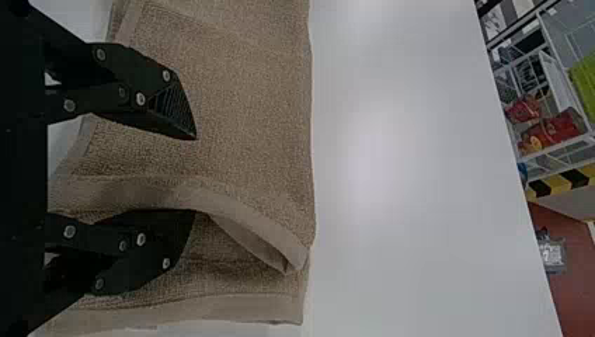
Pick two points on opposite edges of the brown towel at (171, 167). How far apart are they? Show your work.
True size ~ 17.3 cm
Edge pixels: (59, 167), (310, 167)
Size in pixels = 310 - 59 = 251 px
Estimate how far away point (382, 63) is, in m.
0.398
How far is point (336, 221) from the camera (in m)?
0.273
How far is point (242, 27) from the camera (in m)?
0.291
